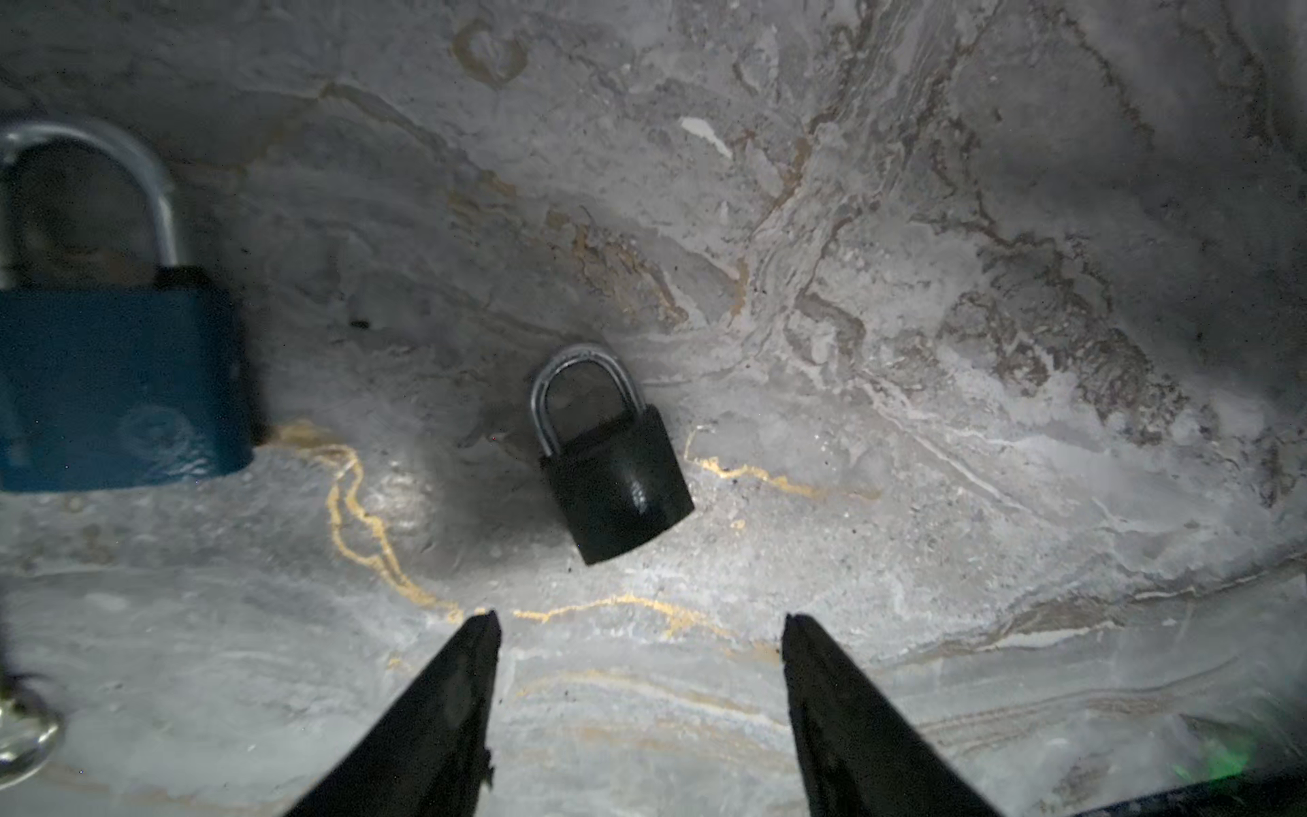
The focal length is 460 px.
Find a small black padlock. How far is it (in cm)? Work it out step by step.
Location: (615, 478)
Opposite edges: (561, 350), (645, 542)
Size in pixels = √((645 - 561)² + (542 - 350)²) = 210 px
Physical size ≈ 4.9 cm
Depth = focal length × physical size / size in pixels = 460 × 4.9 / 210 = 10.7 cm
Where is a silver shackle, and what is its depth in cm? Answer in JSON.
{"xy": [583, 353], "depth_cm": 11.5}
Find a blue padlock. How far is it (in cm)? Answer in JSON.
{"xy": [124, 404], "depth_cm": 8.3}
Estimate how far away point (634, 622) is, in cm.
13.5
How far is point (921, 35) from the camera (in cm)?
11.9
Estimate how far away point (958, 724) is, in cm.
18.0
